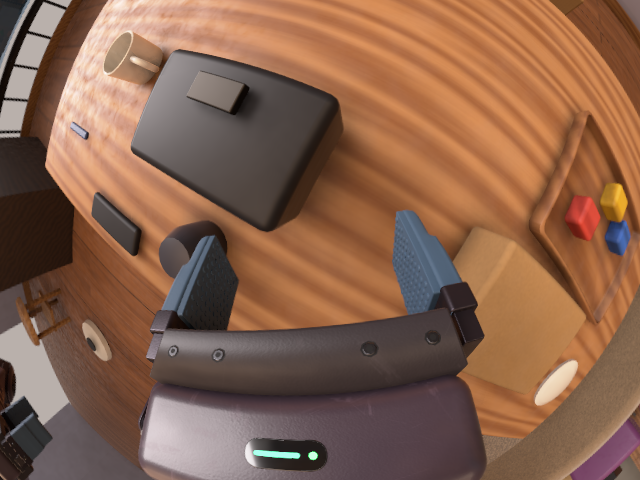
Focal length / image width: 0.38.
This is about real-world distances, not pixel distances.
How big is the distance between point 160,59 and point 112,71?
0.10 m

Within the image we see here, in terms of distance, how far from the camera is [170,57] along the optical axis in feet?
0.59

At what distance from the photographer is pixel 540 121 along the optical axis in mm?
228

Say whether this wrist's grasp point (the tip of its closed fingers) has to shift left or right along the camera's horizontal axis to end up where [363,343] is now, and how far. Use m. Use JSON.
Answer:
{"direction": "right", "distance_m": 0.018}

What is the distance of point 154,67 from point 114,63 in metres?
0.12

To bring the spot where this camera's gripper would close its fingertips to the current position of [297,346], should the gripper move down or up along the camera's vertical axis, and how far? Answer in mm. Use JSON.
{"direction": "down", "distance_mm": 24}

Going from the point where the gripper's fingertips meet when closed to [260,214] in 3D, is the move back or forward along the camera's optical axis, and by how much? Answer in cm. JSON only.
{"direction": "forward", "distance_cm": 7.4}

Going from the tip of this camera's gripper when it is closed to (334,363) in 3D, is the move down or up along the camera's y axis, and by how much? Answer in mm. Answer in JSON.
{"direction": "down", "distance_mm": 26}

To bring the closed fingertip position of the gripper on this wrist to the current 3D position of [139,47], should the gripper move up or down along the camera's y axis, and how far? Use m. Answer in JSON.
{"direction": "up", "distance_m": 0.316}

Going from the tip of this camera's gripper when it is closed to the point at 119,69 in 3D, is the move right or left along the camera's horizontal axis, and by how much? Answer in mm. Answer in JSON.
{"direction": "left", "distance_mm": 313}

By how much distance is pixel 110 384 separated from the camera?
4.443 feet

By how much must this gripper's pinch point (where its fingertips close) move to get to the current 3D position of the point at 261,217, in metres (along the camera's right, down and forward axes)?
(-0.044, -0.025, 0.074)

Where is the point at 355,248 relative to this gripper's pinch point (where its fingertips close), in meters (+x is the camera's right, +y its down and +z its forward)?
(0.053, 0.006, 0.181)

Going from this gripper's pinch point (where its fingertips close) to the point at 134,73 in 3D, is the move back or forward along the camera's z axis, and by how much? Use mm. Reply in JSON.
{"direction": "forward", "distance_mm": 119}

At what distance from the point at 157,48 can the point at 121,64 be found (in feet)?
0.28

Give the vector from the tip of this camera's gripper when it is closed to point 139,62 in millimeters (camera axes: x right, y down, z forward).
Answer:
(-269, -276, 90)

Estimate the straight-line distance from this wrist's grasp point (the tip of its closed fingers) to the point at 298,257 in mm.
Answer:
197

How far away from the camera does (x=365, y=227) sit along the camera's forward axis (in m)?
0.30

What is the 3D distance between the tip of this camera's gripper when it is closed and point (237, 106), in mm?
148

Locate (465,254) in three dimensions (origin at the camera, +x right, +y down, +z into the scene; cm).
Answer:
(18.5, 1.8, 26.8)
